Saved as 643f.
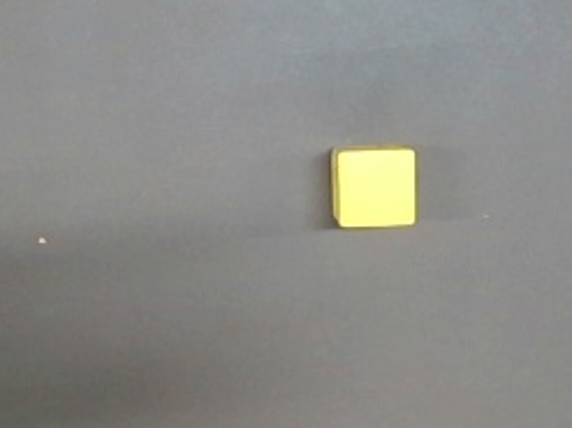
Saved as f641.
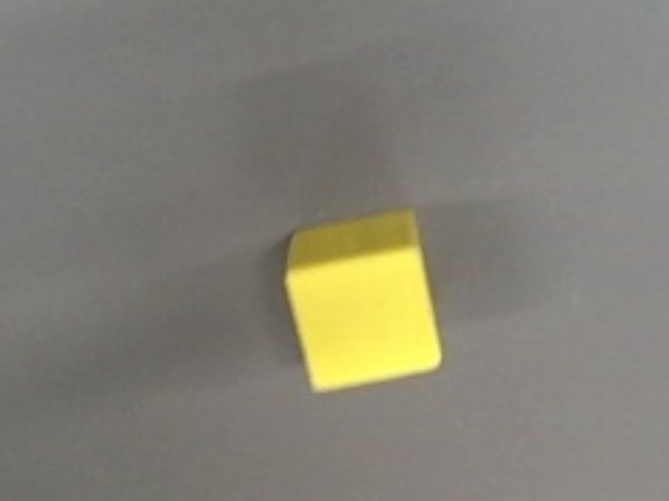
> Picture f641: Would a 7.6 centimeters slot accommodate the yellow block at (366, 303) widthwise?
yes
